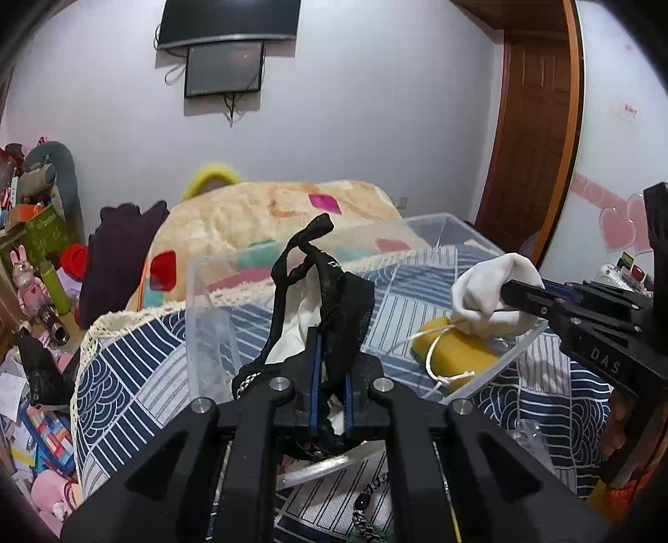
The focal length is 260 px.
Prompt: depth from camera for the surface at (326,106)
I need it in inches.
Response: 49.6in

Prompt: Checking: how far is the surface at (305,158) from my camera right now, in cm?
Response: 140.2cm

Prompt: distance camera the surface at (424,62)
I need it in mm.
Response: 1243mm

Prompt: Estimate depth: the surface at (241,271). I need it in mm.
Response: 197mm

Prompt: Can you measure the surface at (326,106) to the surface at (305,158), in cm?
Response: 33.8cm

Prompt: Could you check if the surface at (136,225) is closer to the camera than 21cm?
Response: no

